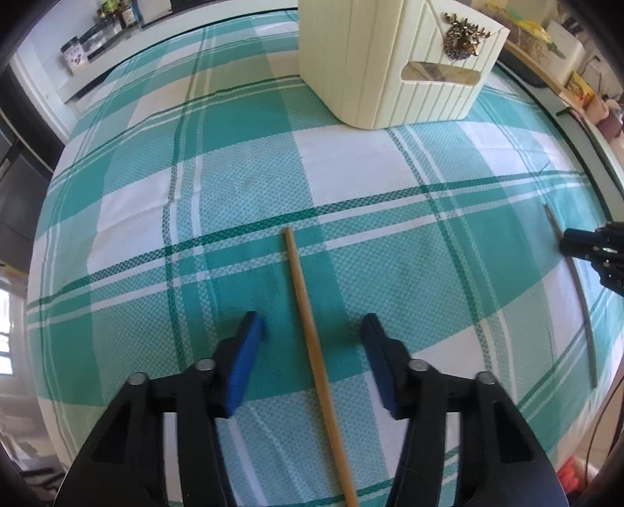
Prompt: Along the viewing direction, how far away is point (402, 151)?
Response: about 16.5 centimeters

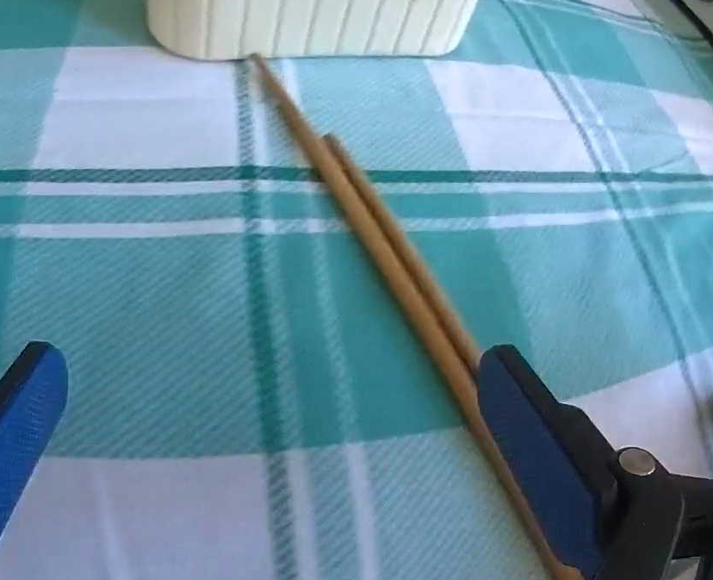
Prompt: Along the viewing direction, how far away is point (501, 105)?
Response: about 24.6 centimeters

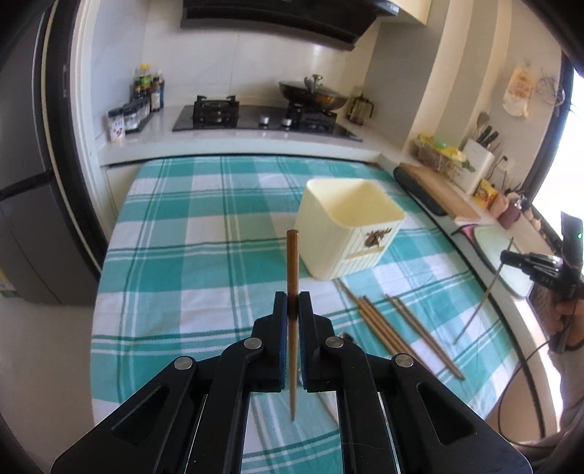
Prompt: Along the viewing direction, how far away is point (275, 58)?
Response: about 89.2 centimeters

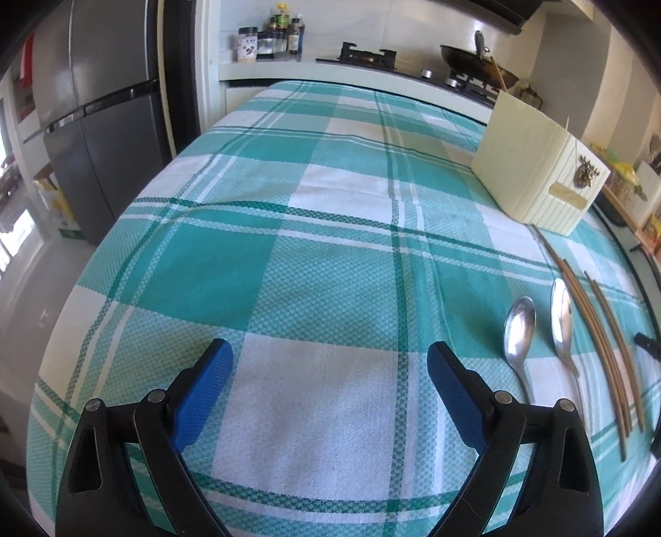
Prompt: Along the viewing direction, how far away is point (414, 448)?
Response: about 9.3 centimeters

